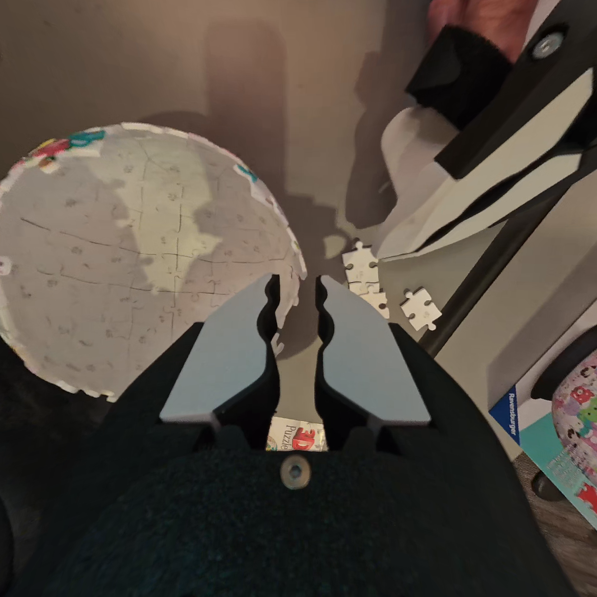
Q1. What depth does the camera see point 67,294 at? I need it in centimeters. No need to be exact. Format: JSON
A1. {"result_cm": 11}

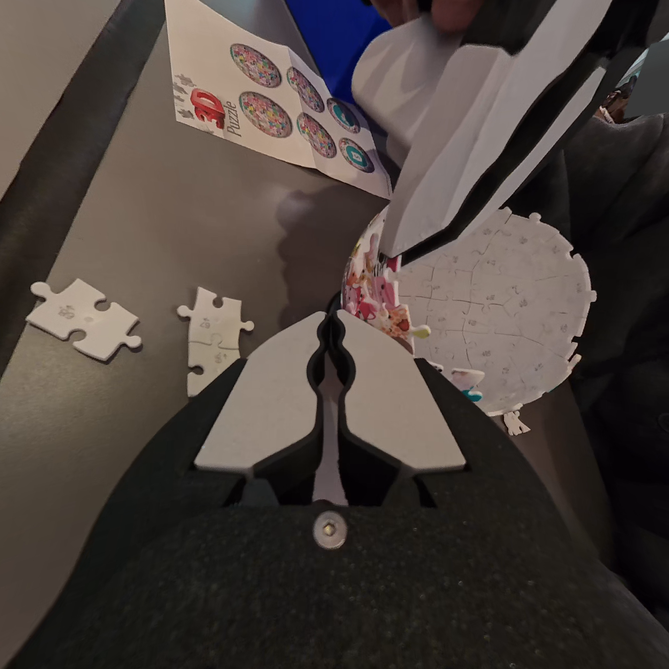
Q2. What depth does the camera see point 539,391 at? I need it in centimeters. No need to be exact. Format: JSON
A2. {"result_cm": 14}

